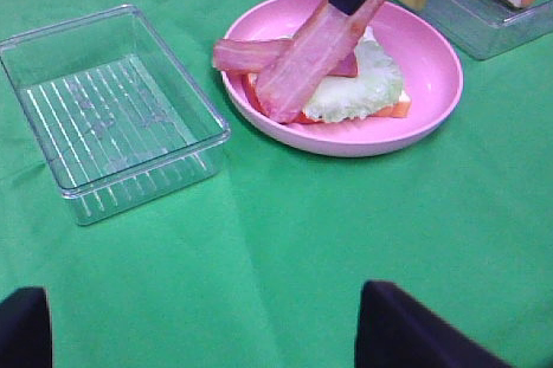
From the wrist camera view, how far is the pink bacon strip at pixel (330,32) from the fingertips?
(A) 15 inches (B) 7 inches
Answer: A
